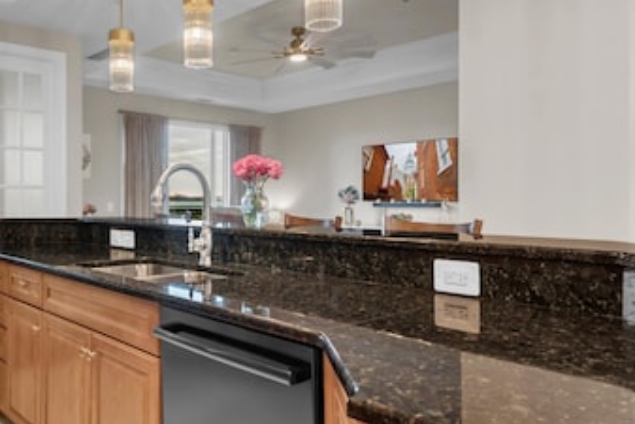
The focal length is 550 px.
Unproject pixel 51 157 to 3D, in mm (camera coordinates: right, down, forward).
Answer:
(-2246, -461, 4346)

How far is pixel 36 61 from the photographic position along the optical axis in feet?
14.0

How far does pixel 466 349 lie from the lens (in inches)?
42.5

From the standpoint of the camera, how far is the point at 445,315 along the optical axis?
1.37 meters

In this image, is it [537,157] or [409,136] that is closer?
[537,157]

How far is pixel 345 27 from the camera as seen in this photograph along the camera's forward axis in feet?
17.7

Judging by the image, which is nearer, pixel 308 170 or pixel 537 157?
pixel 537 157

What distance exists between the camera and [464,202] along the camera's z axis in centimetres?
289

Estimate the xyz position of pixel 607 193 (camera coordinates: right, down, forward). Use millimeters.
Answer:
(1165, -80, 2508)

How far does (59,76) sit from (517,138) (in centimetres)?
360

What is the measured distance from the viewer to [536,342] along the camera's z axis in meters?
1.15

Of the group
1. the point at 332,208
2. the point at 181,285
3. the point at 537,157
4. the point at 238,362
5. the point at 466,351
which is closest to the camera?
the point at 466,351

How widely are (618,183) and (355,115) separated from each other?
17.9 ft

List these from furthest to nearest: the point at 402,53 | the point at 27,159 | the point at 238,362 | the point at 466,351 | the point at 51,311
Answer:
1. the point at 402,53
2. the point at 27,159
3. the point at 51,311
4. the point at 238,362
5. the point at 466,351

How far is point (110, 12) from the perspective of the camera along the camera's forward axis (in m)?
3.96

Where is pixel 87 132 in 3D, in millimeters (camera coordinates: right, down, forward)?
(-2756, -947, 6220)

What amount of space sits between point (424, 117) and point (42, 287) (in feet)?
18.6

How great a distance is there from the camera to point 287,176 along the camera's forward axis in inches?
339

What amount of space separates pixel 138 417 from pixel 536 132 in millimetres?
2081

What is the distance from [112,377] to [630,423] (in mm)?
1506

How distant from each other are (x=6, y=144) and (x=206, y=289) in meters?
3.35

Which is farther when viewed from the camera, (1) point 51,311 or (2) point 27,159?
(2) point 27,159

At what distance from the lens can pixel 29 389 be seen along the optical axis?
89.7 inches
